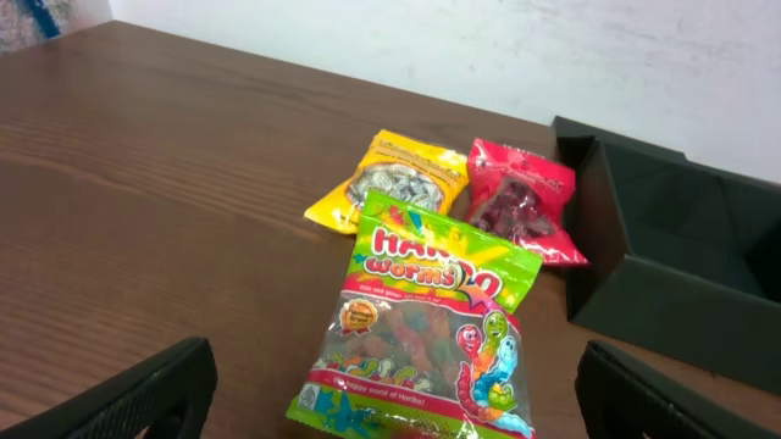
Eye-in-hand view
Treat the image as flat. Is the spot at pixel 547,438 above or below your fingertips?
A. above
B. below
B. below

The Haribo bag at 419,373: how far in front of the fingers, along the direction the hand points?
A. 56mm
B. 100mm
B. 100mm

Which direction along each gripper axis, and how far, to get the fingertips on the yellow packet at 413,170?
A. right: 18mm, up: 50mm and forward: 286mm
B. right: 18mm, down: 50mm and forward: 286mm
B. right: 18mm, down: 50mm and forward: 286mm

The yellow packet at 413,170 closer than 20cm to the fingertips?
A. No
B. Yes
A. No

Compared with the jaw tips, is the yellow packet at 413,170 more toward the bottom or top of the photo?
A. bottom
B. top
B. top

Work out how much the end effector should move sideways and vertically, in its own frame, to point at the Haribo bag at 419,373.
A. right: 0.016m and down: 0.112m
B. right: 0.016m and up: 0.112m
A. right: 0.016m and down: 0.112m

